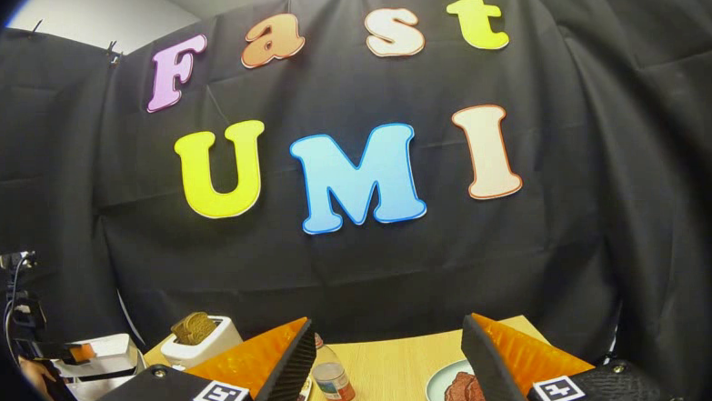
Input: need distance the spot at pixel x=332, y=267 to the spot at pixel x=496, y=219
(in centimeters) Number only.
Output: 48.5
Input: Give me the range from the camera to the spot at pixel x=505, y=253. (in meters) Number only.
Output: 0.732
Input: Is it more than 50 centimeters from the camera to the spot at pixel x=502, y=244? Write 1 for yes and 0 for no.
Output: 1
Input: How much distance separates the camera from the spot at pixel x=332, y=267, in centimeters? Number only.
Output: 81.4
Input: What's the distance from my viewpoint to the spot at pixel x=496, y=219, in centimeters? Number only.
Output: 74.4
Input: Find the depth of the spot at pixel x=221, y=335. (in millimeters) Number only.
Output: 564
